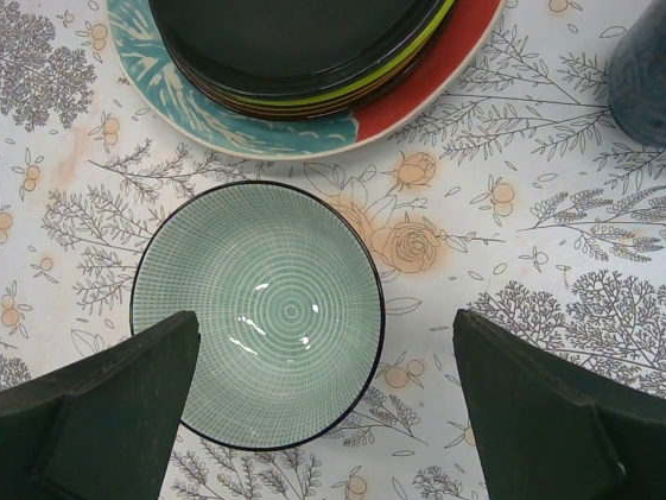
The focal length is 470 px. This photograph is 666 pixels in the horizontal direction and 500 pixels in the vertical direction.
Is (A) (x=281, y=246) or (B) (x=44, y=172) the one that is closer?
(A) (x=281, y=246)

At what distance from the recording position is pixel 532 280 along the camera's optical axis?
22.6 centimetres

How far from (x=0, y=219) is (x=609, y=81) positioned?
34.6cm

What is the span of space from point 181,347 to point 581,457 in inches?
3.96

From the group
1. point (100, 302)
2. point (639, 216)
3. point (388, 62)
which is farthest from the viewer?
point (100, 302)

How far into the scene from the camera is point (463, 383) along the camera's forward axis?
139 millimetres

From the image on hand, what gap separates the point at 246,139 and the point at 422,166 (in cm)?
9.0

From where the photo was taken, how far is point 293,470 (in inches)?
9.57

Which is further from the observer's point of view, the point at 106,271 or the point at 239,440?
the point at 106,271

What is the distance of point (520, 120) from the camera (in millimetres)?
231

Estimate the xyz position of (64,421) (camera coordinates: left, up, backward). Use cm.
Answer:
(4.4, -2.8, -7.4)

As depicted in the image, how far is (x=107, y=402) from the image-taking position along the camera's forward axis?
0.290 ft

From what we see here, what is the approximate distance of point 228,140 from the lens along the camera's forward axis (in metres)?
0.23

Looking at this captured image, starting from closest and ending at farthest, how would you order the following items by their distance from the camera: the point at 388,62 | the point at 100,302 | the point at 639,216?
the point at 388,62
the point at 639,216
the point at 100,302

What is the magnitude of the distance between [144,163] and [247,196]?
105mm

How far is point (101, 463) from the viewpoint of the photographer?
86mm

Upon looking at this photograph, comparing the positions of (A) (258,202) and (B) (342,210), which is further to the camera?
(B) (342,210)

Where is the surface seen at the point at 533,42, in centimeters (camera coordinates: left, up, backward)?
(-9.9, 10.3, -23.2)

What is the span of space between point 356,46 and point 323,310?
0.12m

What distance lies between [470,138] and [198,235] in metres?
0.14

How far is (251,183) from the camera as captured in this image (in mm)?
193

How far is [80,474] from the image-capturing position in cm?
7.9

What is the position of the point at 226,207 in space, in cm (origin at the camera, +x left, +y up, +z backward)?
(4.8, 1.9, -20.8)
